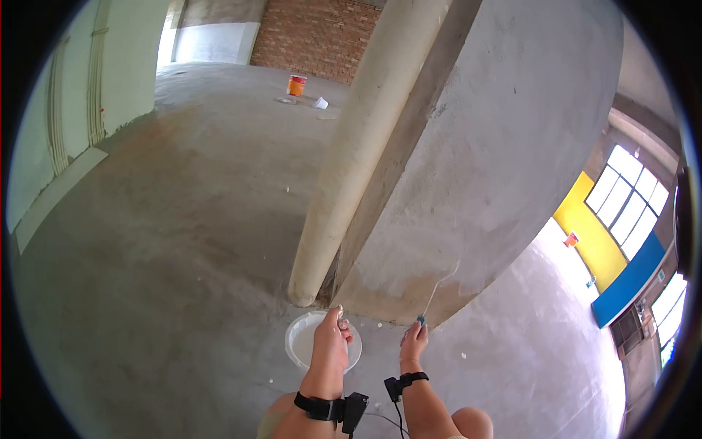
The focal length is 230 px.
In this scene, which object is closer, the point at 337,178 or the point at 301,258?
the point at 337,178

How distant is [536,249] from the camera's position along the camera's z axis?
2045 mm

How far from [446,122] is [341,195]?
26.7 centimetres

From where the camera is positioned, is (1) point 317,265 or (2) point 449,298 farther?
(2) point 449,298

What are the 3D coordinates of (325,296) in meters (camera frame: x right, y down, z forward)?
(-0.094, 0.284, 0.855)

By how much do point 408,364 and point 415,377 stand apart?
0.152 ft

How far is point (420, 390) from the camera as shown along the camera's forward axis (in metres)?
0.388

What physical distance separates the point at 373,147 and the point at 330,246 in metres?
0.286

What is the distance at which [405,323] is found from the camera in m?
0.845

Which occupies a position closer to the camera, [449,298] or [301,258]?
[301,258]

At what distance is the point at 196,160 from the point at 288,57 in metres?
6.061

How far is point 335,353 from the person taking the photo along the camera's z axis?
0.999 feet

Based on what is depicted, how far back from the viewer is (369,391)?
2.098ft

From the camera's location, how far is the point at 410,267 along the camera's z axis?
643 mm

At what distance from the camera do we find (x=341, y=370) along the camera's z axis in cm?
29.8

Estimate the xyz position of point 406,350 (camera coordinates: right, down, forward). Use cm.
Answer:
(14.0, 31.4, 48.3)

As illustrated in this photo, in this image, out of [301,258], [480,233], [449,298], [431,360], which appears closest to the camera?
[480,233]

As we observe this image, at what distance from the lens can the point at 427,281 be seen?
0.680 m

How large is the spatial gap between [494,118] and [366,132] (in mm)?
271

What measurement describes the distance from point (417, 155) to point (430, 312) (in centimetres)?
62.2

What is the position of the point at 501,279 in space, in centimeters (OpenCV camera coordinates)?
(111.2, 40.8, 134.7)

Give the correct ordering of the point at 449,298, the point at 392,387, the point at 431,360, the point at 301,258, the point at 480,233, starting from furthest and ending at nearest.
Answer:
1. the point at 431,360
2. the point at 449,298
3. the point at 301,258
4. the point at 480,233
5. the point at 392,387

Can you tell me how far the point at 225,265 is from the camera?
799mm
